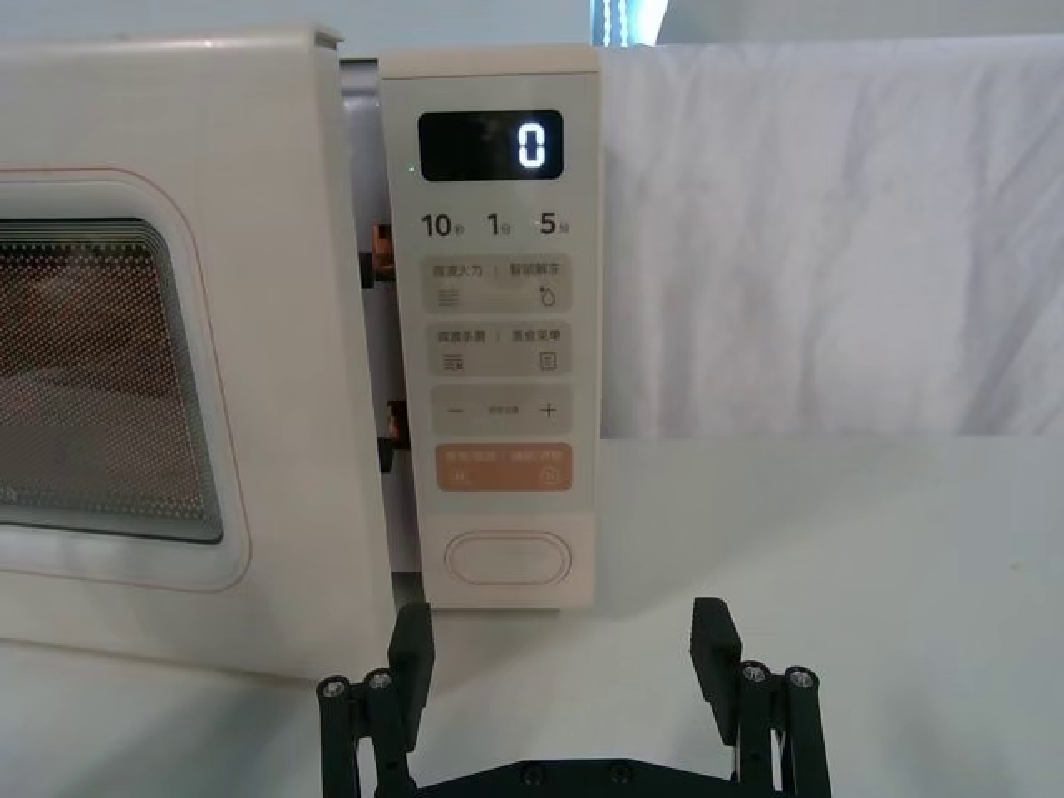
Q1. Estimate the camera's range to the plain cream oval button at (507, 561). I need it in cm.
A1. Approximately 29.7 cm

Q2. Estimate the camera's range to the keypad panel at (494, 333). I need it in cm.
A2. Approximately 26.0 cm

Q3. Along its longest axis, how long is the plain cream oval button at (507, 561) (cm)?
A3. Approximately 5.7 cm

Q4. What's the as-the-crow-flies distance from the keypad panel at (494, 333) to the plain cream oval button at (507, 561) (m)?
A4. Approximately 0.106 m

